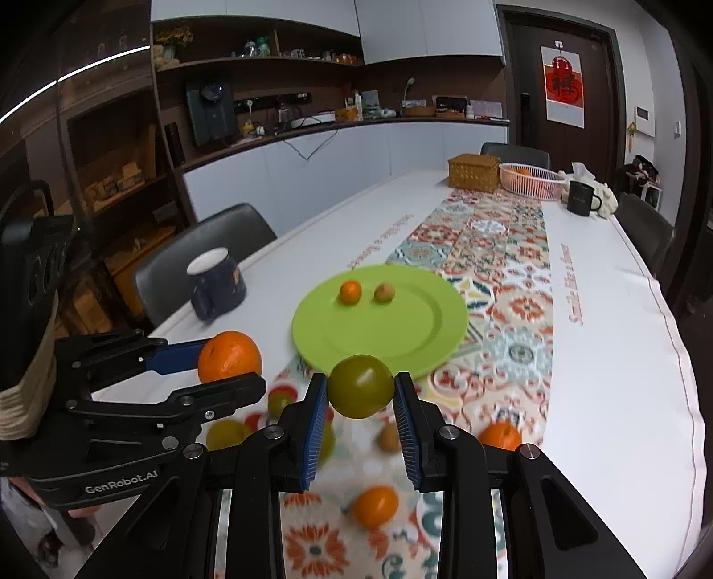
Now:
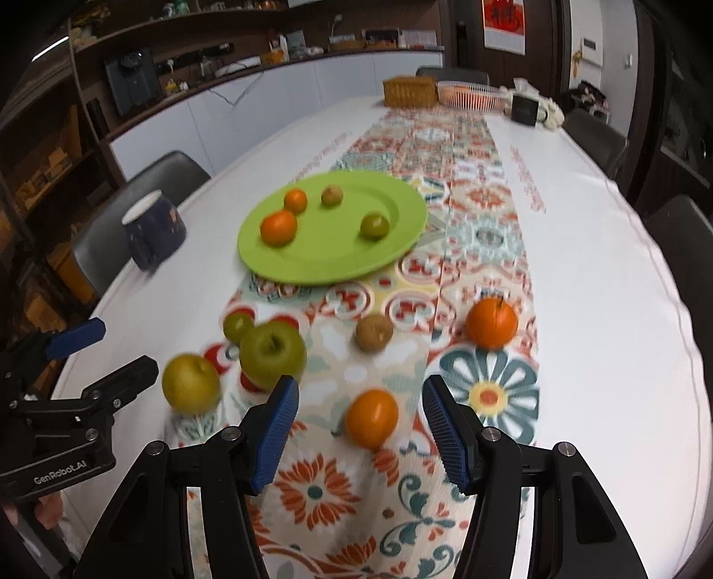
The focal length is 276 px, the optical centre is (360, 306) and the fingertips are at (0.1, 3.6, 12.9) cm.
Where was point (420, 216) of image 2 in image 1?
[460, 327]
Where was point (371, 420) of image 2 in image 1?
[374, 508]
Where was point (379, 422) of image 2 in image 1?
[381, 511]
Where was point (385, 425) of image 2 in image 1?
[385, 513]
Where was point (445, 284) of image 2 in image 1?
[469, 400]
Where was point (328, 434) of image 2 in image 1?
[338, 509]
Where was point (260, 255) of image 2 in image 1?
[311, 341]
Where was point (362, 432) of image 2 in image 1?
[366, 514]
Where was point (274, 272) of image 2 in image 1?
[320, 361]
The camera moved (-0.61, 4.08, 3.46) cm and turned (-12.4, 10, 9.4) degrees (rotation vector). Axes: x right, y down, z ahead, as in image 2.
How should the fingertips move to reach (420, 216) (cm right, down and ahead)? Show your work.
Match in image 1: (460, 327)
Lens distortion: too large to triangulate
Depth by eye: about 27.6 cm
Right of the camera: about 6.3 cm
Down from the camera: about -9.5 cm
From the fingertips = (right, down, depth) - fingertips = (6.3, -9.5, 27.6) - (0.1, 3.6, 12.9) = (6.2, -13.1, 14.7) cm
Would closing now pinch that exact spot? no
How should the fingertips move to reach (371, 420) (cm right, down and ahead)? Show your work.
Match in image 1: (374, 508)
Lens distortion: too large to triangulate
Depth by eye: about 15.2 cm
Right of the camera: about 0.6 cm
Down from the camera: about 6.7 cm
From the fingertips = (right, down, depth) - fingertips = (0.6, 6.7, 15.2) - (0.1, 3.6, 12.9) = (0.5, 3.1, 2.3) cm
Would closing now pinch that exact spot? no
